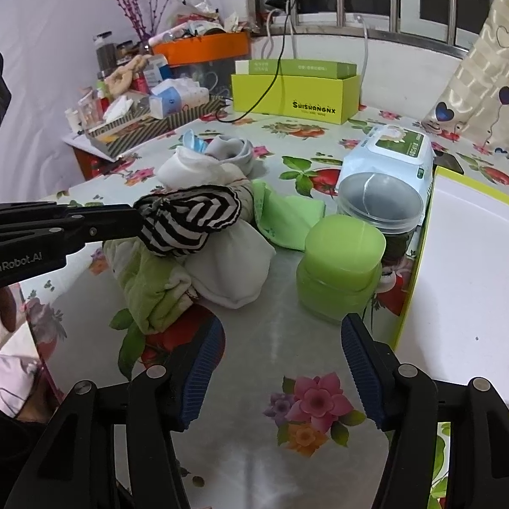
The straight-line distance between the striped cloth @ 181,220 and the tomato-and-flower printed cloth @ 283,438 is 0.151 meters.
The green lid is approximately 0.045 meters in width.
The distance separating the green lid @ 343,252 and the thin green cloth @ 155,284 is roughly 0.127 meters.
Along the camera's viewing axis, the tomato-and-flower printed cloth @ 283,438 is 0.129 meters out.
